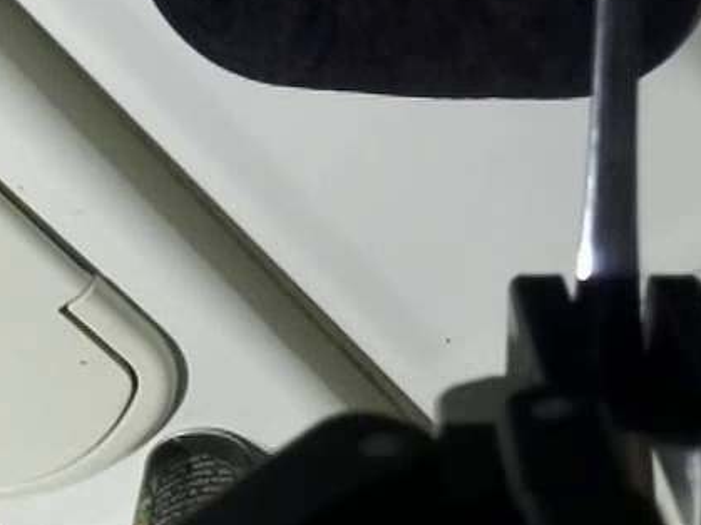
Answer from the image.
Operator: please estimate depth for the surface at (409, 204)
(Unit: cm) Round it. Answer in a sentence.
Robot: The distance between the lens and the surface at (409, 204) is 38cm.
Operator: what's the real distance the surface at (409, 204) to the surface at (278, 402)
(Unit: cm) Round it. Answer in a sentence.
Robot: The straight-line distance between the surface at (409, 204) and the surface at (278, 402) is 9cm.
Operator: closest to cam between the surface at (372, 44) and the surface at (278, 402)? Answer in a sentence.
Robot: Comparing how far the surface at (372, 44) and the surface at (278, 402) are from the camera, the nearer is the surface at (372, 44).
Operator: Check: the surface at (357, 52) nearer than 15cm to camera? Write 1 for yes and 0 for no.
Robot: 0
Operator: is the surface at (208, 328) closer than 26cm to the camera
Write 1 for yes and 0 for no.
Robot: 0
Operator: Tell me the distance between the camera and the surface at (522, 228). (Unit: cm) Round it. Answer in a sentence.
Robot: The surface at (522, 228) sits 39cm from the camera.
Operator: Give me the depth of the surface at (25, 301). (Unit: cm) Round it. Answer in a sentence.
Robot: From where the picture was taken, the surface at (25, 301) is about 38cm away.
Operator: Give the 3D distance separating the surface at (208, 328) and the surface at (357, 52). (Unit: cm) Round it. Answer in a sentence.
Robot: The estimated distance from the surface at (357, 52) to the surface at (208, 328) is 12cm.
